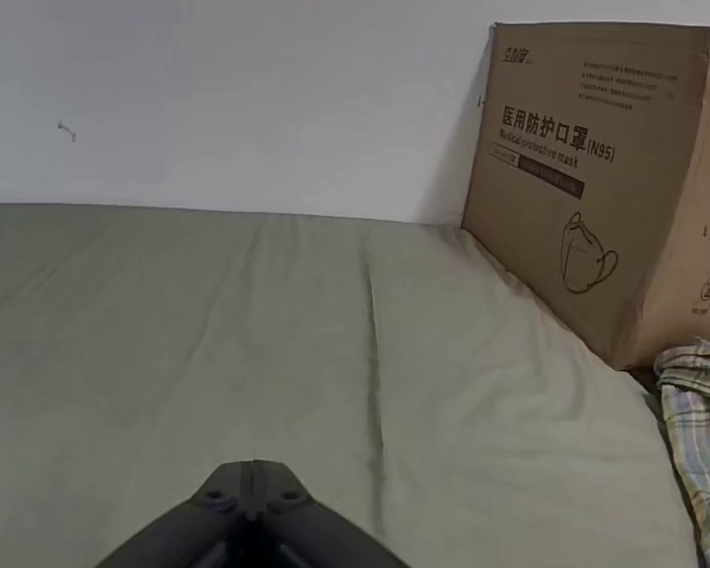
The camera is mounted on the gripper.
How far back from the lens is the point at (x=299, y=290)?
28.0 in
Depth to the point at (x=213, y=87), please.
35.7 in
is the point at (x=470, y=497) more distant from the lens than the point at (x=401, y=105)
nope
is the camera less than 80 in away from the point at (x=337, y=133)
yep
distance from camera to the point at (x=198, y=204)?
39.6 in
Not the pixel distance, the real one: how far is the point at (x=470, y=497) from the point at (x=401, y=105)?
33.6 in
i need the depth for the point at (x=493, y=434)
19.4 in
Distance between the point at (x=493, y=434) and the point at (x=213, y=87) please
32.3 in
